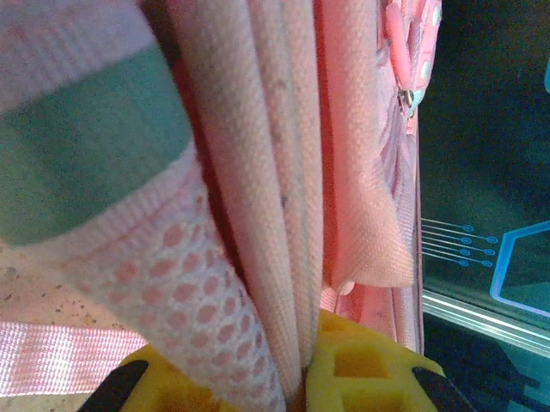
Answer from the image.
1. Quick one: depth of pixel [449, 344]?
74.4cm
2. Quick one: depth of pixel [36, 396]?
14.0cm
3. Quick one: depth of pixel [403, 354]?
6.6cm
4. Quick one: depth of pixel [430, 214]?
60.9cm
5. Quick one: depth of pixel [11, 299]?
12.6cm
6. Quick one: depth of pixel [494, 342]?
71.7cm
